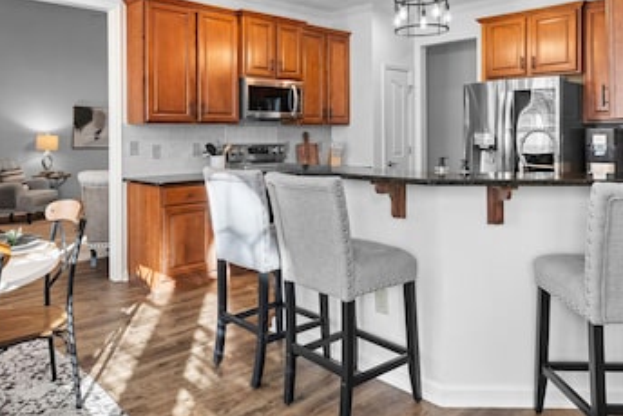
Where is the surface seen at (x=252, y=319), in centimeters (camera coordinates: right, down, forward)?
(-38, 70, 359)

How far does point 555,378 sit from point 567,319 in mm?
319

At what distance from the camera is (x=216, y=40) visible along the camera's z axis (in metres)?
4.85

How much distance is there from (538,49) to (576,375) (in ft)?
11.4

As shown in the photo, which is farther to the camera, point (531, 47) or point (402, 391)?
point (531, 47)

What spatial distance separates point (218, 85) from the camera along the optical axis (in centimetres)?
491

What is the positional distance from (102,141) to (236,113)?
4.91 metres

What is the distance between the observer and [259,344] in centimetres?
270

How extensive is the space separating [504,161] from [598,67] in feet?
3.79

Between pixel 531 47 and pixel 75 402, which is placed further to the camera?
pixel 531 47

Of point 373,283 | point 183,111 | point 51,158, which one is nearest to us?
point 373,283

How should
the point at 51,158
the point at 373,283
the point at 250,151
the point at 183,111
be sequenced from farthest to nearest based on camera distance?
the point at 51,158
the point at 250,151
the point at 183,111
the point at 373,283

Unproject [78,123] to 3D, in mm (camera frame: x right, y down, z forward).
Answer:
(-3883, -1426, 8789)

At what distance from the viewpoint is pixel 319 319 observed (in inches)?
111

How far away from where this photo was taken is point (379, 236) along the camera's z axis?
2.71 m

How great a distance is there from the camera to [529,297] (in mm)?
2457

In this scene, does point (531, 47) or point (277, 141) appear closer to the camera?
point (531, 47)

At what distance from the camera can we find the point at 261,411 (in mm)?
2477

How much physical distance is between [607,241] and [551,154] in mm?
3127

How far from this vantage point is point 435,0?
141 inches

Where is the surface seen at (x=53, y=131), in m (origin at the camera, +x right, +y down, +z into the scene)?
(-4.18, -1.27, 8.54)

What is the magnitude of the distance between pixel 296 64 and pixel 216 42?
1010mm

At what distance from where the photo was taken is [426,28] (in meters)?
3.76
